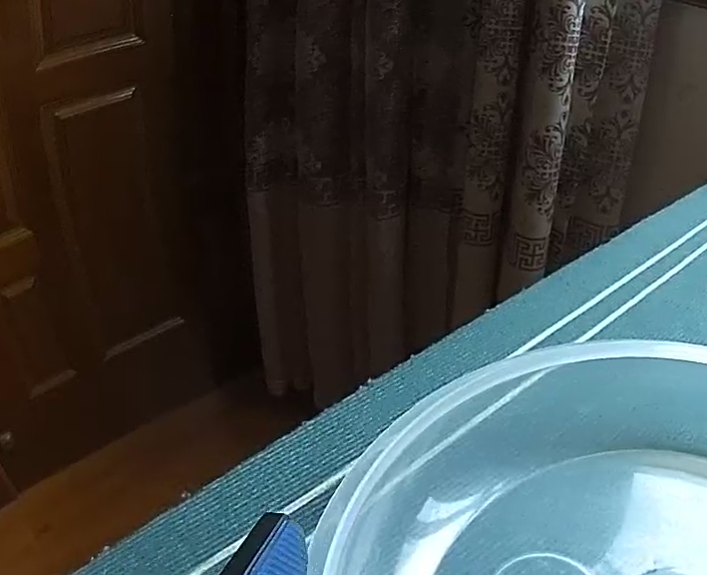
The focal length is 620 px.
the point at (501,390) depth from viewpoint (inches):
8.0
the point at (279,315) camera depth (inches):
43.6
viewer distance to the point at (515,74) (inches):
27.8
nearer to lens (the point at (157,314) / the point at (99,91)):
point at (99,91)
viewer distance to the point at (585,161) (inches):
29.4
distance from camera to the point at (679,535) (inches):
6.9
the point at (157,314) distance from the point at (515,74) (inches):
31.3
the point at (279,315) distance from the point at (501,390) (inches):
36.3
